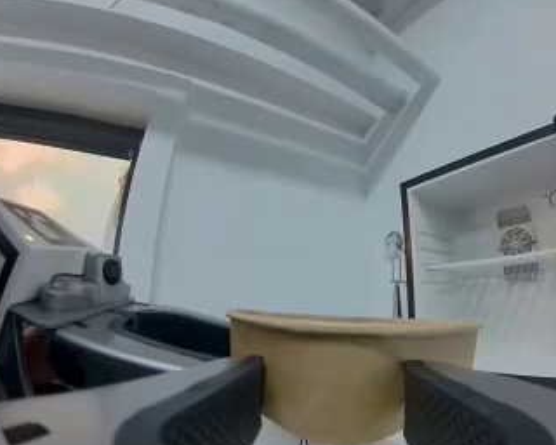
The fridge near column 530, row 272 and the spot at column 171, row 99 sit about 128 centimetres from each other.
Weighing the container near column 346, row 365 against the fridge near column 530, row 272 for camera distance, the nearer is the container.
The camera is separated from the spot at column 285, row 33 by 89 centimetres.
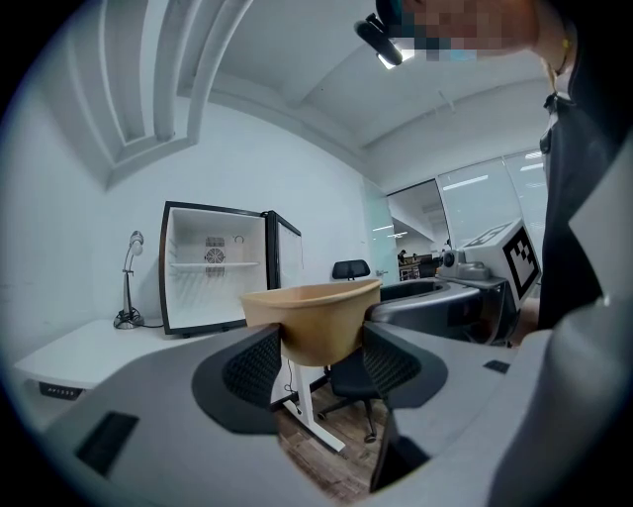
The spot at column 431, row 312 and the mini fridge near column 214, row 267 sit about 82 centimetres from each other.
Weighing the spot at column 201, row 160 against the spot at column 274, row 271 for camera distance, the nearer is the spot at column 274, row 271.
The camera is separated from the mini fridge near column 214, row 267 by 65 centimetres.
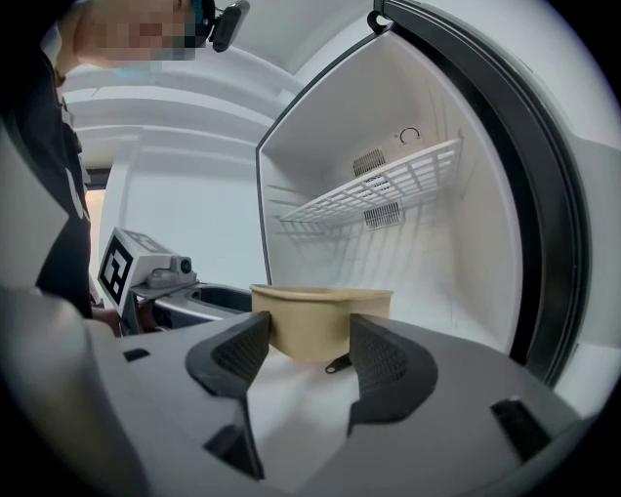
The spot at column 239, row 281 and the container near column 321, row 316 sit about 79 centimetres from each other.
Weighing the spot at column 239, row 281 against the container near column 321, row 316 for camera distance, the nearer is the container near column 321, row 316.
The camera is separated from the spot at column 290, row 161 by 39 centimetres.
